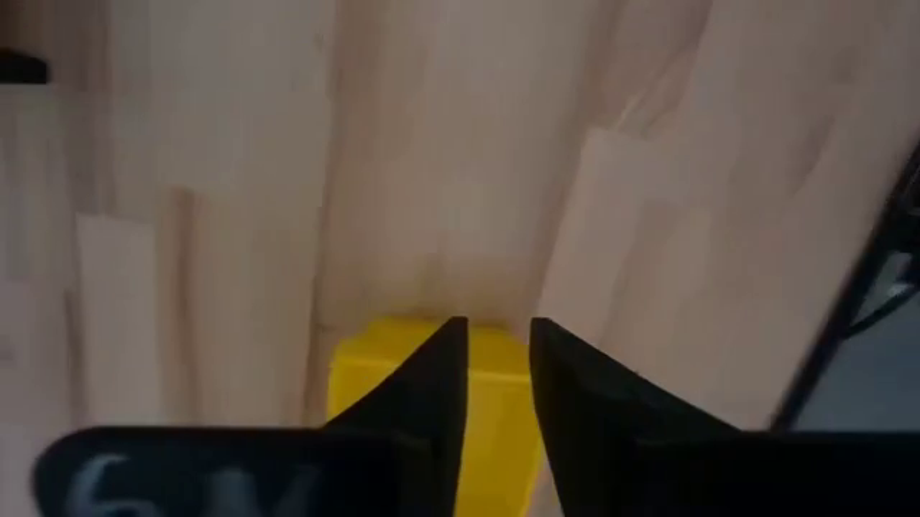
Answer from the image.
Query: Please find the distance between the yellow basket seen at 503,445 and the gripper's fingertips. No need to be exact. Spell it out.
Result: two hundred twenty-five millimetres
